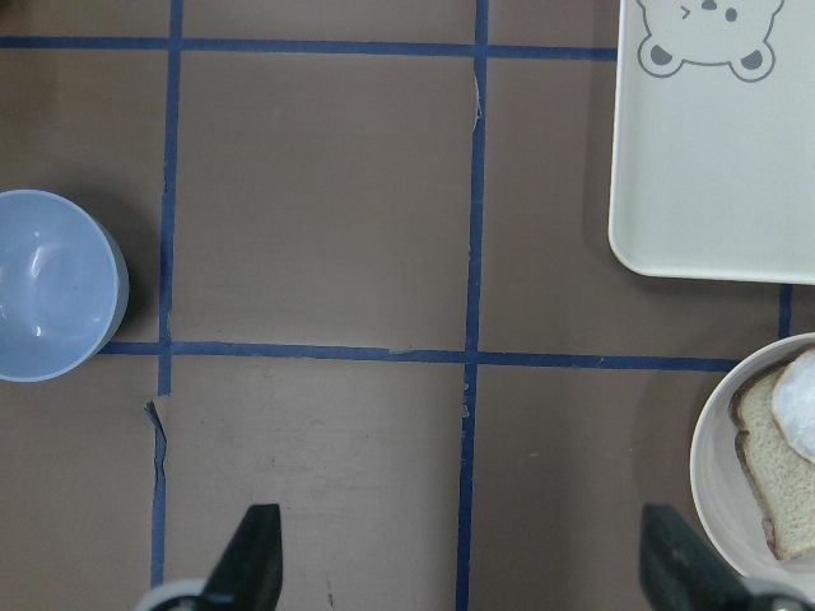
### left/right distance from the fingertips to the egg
0.270 metres to the right

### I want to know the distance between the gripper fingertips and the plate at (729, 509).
Roughly 0.383 metres

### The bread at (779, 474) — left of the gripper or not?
No

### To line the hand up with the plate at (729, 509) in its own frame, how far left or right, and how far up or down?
0.231 metres to the right, then 0.128 metres down

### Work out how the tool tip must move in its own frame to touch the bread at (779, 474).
0.264 metres to the right, then 0.097 metres down, then 0.270 metres forward

